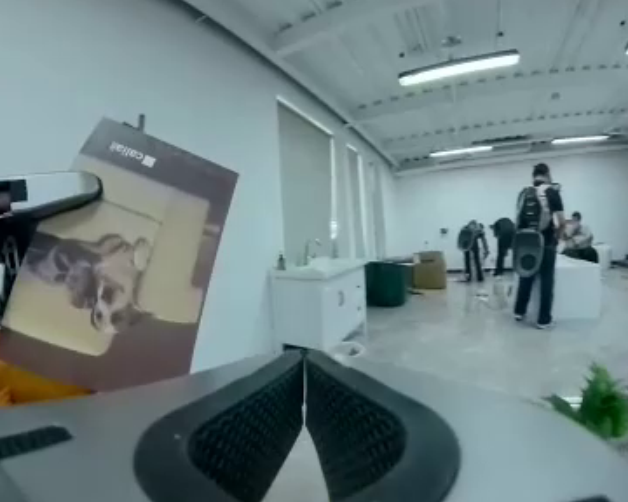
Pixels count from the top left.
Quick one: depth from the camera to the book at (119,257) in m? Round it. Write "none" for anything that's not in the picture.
0.2 metres.
